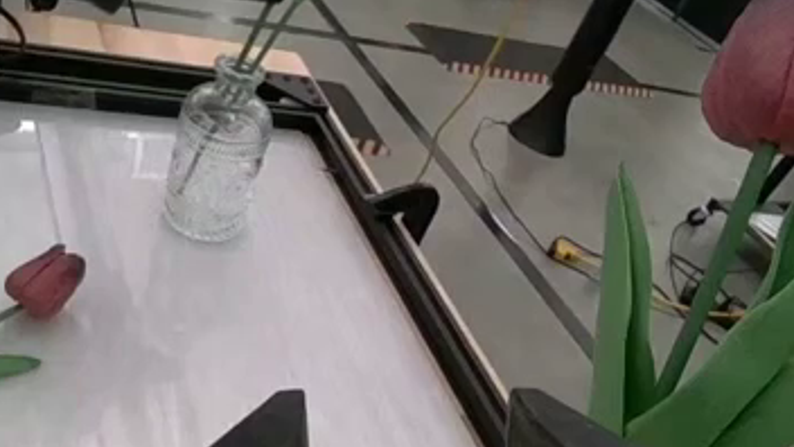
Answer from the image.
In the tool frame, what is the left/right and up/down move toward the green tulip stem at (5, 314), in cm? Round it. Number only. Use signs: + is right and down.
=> (-21, 10)
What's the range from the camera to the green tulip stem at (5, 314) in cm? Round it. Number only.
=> 43
